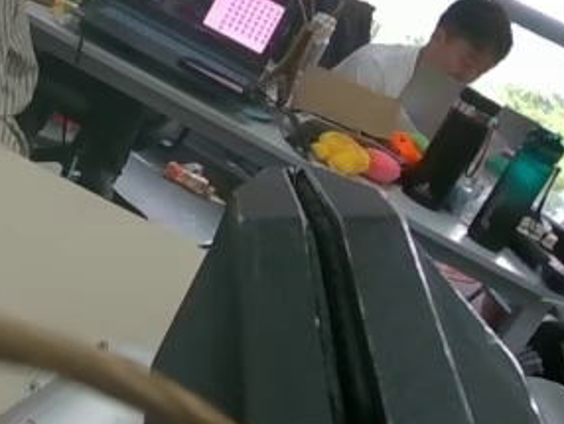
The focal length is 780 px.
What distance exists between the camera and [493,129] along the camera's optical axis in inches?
51.00

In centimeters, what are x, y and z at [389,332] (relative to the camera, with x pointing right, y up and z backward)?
(0.9, -1.0, -6.9)

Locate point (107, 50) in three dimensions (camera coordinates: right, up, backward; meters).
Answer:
(-0.280, 0.259, -1.210)

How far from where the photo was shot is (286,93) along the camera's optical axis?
137.3 cm

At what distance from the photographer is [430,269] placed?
0.080 meters

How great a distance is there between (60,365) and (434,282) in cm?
3.6

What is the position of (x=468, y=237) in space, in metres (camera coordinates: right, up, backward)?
(0.298, -0.039, -1.299)

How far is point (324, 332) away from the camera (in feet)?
0.224

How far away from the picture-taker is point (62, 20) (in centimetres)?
124.0

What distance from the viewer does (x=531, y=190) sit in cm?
124.9

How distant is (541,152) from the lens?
1231 mm

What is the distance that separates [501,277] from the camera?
124.6 cm

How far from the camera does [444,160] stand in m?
1.326
